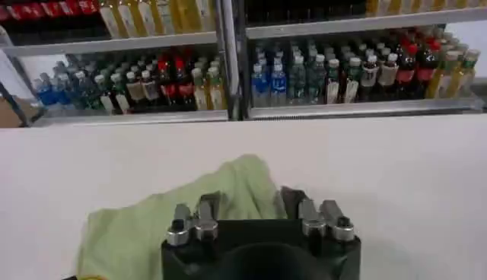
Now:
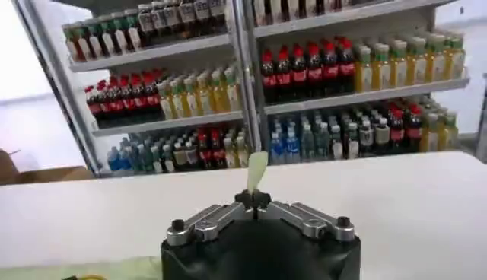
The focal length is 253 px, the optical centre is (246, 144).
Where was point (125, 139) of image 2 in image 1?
[61, 64]
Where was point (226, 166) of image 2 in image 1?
[195, 105]
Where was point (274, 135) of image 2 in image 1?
[256, 67]
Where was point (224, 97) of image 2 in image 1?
[192, 9]
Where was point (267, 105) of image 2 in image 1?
[250, 26]
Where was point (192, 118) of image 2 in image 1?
[148, 38]
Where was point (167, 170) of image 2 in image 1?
[120, 109]
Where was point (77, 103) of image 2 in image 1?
out of view
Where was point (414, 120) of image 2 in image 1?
[428, 59]
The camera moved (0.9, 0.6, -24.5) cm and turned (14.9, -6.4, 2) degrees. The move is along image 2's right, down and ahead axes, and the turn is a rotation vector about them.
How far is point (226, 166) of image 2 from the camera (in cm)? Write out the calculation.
Match in image 1: (195, 105)
Lens distortion: small
Without the rotation = (195, 105) rotated by (-14.9, 6.4, -2) degrees = (224, 173)
Disparity in y = 173 − 166 = 7 px, too small to triangulate
Estimated depth ≈ 139.5 cm
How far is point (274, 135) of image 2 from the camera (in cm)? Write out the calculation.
Match in image 1: (256, 67)
Lens distortion: small
Without the rotation = (256, 67) rotated by (-14.9, 6.4, -2) degrees = (282, 134)
Disparity in x = 282 − 274 = 8 px, too small to triangulate
Estimated depth ≈ 130.0 cm
